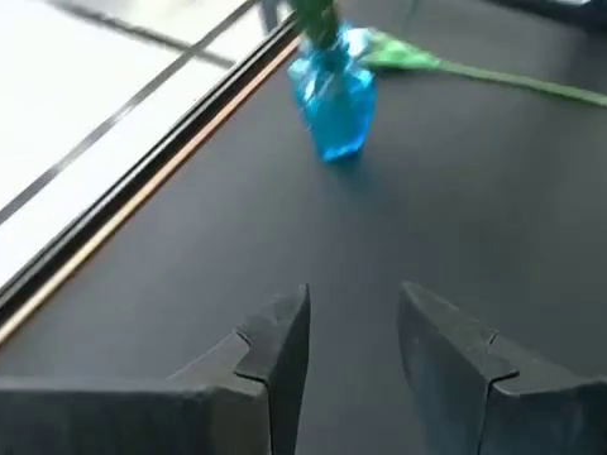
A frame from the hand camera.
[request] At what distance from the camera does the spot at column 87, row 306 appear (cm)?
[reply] Maybe 39 cm.
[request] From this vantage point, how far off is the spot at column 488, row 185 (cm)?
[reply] Its depth is about 40 cm.
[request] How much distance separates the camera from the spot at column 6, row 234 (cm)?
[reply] Close to 166 cm.
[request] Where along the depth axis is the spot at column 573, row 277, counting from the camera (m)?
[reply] Depth: 0.33 m.
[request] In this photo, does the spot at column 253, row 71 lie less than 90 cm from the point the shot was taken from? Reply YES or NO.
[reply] YES.
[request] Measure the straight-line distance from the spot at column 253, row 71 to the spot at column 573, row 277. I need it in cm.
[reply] roughly 43 cm
